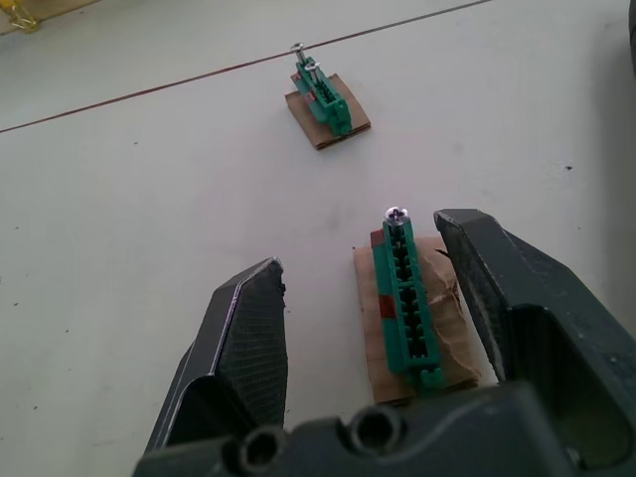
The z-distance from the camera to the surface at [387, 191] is 0.134 meters.
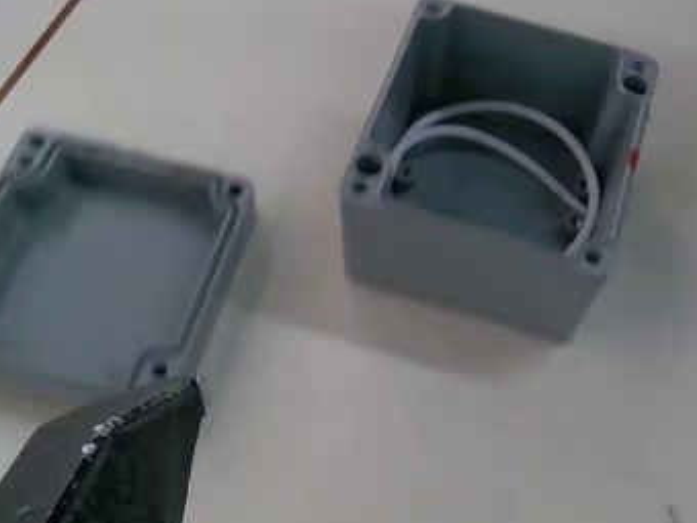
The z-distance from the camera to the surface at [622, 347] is 0.227 meters.
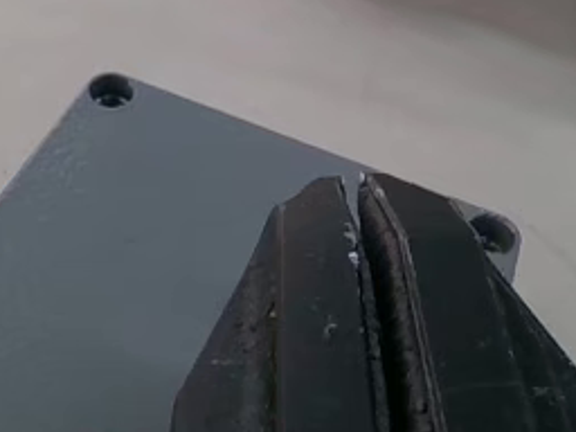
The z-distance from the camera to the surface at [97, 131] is 0.142 meters.
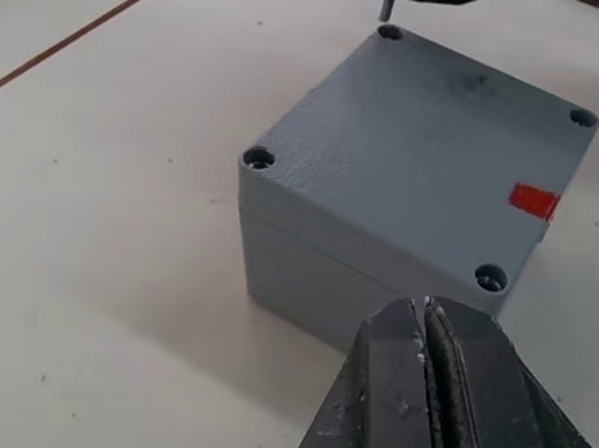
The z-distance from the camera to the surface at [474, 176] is 0.157 meters.
